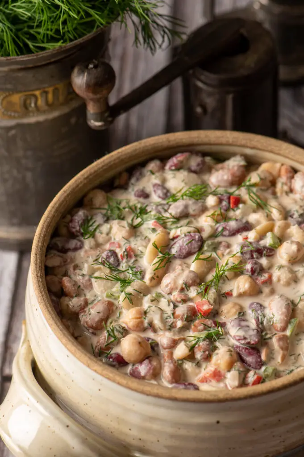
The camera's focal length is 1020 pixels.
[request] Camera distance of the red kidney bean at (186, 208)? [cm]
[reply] Approximately 49.8 centimeters.
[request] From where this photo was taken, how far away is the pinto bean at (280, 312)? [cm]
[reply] I'd estimate 44.5 centimeters.
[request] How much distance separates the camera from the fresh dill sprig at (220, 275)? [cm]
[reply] Somewhere near 46.4 centimeters.
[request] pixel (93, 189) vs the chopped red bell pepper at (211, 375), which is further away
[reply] It would be pixel (93, 189).
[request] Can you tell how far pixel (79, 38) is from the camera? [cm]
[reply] About 53.4 centimeters from the camera.
